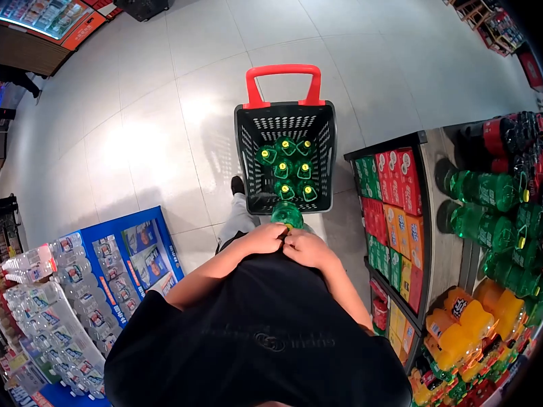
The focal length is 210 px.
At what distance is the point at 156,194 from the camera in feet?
4.597

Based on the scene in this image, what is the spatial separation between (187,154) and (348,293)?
134.6cm

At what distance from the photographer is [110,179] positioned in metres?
1.379

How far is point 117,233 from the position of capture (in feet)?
3.025

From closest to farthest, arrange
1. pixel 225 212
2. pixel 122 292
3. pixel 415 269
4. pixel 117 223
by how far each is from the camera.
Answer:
1. pixel 415 269
2. pixel 122 292
3. pixel 117 223
4. pixel 225 212

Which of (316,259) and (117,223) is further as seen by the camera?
(117,223)

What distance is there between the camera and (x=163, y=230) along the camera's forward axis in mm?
1392

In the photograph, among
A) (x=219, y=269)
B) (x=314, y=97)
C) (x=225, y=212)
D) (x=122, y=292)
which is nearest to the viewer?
(x=219, y=269)

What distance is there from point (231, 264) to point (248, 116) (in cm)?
61.9

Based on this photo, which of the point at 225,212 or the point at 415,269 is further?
the point at 225,212

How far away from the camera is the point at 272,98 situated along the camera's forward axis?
1.233 metres

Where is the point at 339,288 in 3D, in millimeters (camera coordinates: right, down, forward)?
(149, 181, 400)

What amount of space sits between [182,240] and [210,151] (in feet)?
2.282

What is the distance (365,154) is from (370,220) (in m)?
0.394

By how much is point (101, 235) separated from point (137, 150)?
837 millimetres

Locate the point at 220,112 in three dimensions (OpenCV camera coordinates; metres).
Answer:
(-0.349, -0.650, 1.343)

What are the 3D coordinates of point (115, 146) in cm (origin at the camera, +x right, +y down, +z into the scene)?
(-134.8, -49.5, 138.4)

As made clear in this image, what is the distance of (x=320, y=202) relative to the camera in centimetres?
96.5

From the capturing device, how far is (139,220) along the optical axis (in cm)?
118.4

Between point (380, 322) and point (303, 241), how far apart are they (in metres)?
1.349

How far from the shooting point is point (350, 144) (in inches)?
52.51

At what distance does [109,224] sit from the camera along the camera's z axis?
0.885m

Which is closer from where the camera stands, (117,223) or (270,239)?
(270,239)
